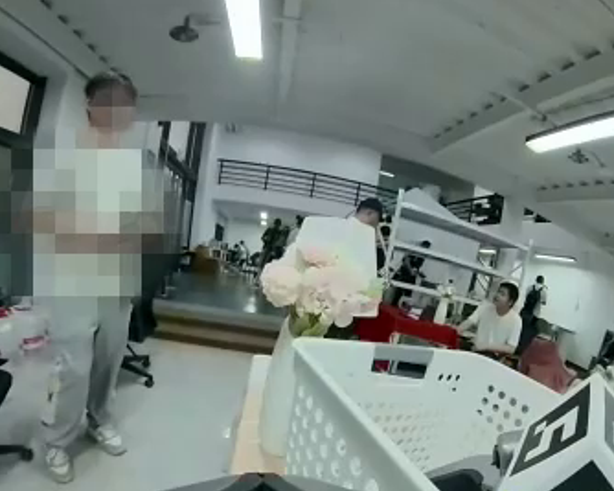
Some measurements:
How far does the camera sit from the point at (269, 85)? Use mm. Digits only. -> 3049
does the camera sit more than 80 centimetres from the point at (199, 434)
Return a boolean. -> true
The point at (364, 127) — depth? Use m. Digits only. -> 3.531
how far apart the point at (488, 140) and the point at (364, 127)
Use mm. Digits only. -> 1417
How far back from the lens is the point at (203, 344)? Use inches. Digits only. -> 104.6
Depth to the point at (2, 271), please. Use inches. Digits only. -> 65.1
